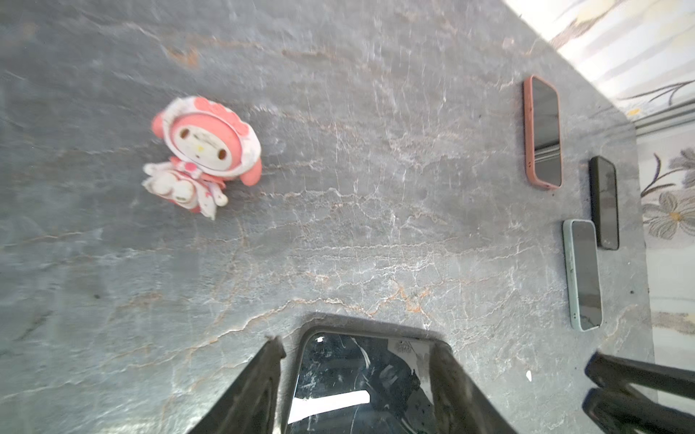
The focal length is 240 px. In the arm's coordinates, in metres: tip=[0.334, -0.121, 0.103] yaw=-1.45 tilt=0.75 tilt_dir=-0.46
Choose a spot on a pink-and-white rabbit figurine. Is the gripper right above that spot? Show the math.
Pink-and-white rabbit figurine: pixel (201, 153)
Spot straight below the gripper: (292, 305)
Gap right in the picture ~ -0.061 m
Gap up in the picture ~ 0.086 m
Picture right, in the arm's axes = (cos(yaw), sin(yaw)) = (cos(-1.45), sin(-1.45)) = (0.121, -0.993)
Picture up, in the arm's axes = (-sin(yaw), cos(yaw)) = (0.993, 0.121)
Move = gap right * picture right + gap up * picture up = -0.061 * (0.121, -0.993) + 0.086 * (0.993, 0.121) = (0.078, 0.071) m
New position = tip + move = (0.334, -0.121) + (0.078, 0.071) = (0.412, -0.050) m
Distance to move = sqrt(0.078**2 + 0.071**2) = 0.105 m
Lined up (within 0.02 m)? 0.105 >= 0.02, so no
